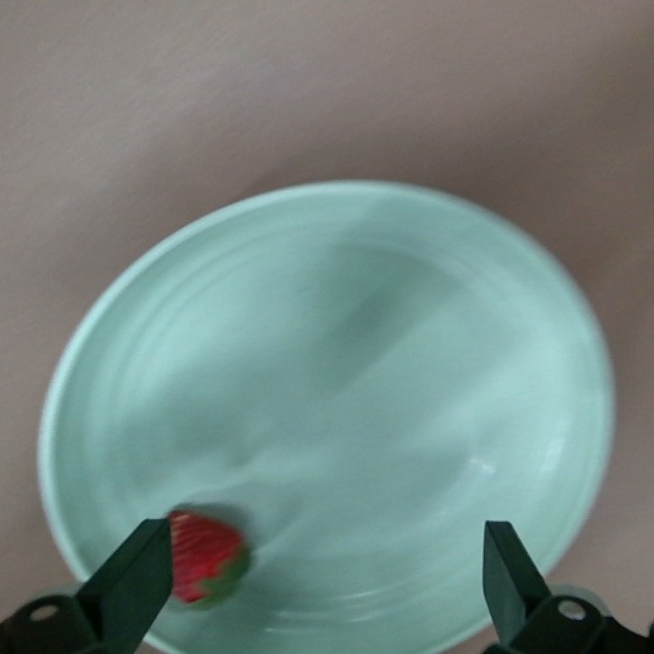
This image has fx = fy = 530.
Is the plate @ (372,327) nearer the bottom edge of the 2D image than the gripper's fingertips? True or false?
false
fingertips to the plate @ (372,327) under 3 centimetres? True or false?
false
